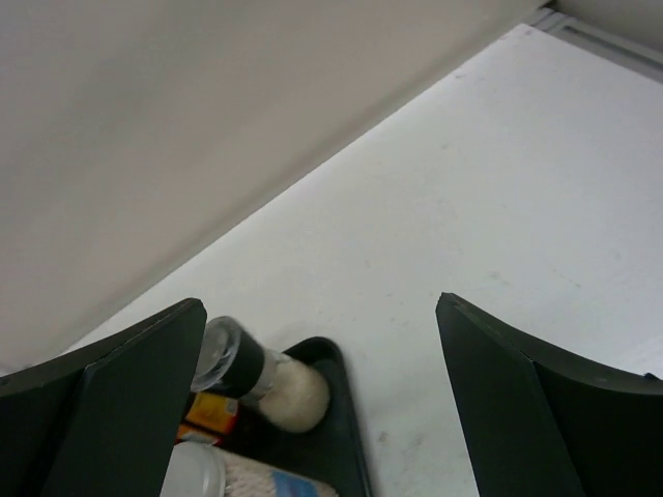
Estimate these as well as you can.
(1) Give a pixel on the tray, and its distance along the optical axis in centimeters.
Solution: (x=318, y=342), 40.8 cm
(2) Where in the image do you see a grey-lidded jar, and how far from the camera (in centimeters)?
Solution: (x=264, y=381), 33.1 cm
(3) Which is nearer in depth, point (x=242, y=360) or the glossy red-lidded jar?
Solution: I can't answer that: there isn't a glossy red-lidded jar in the photo.
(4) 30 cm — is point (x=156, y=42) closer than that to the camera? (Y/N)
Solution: N
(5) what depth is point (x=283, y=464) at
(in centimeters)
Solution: ~37.8 cm
